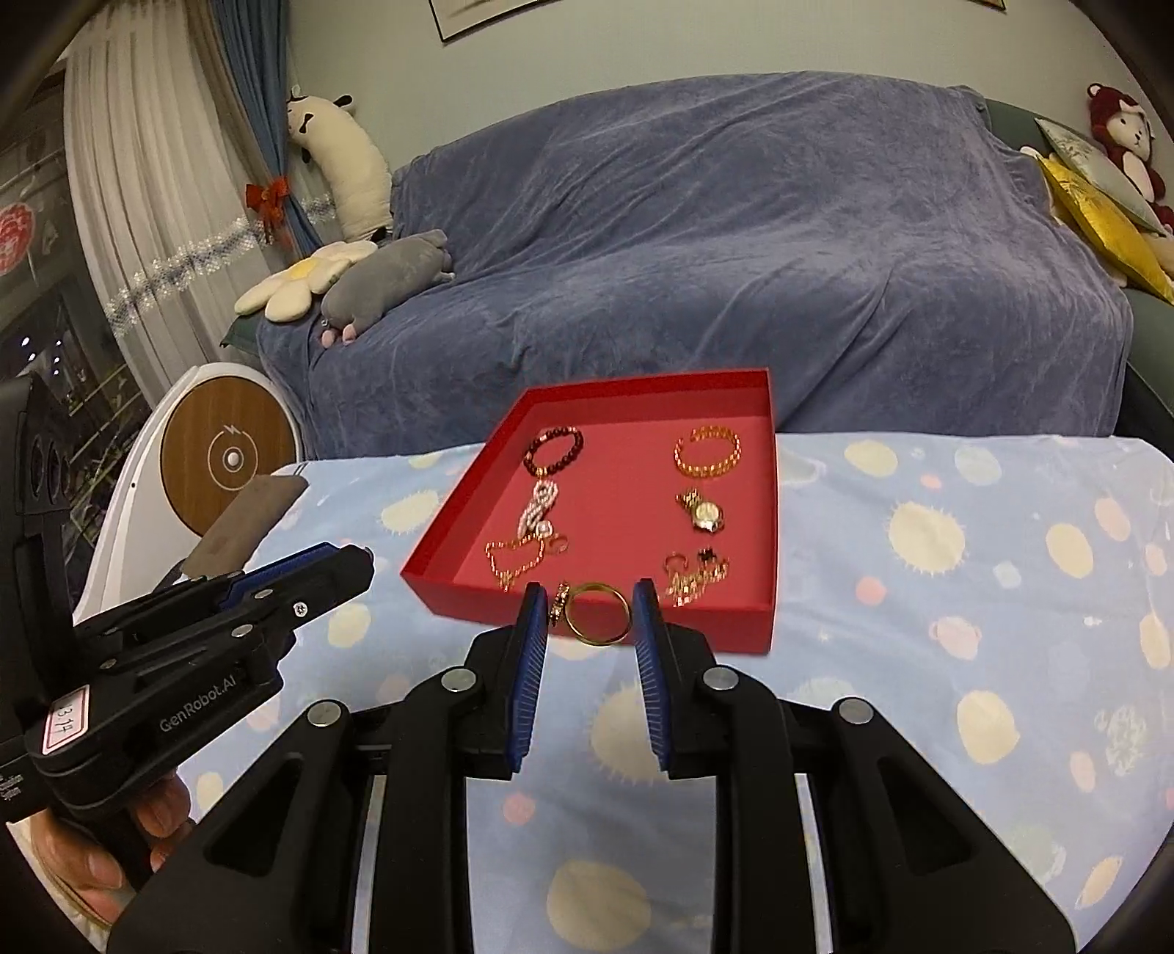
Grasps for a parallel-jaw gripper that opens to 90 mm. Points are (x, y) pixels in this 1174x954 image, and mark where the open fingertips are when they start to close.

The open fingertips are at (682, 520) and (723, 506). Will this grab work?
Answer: Yes

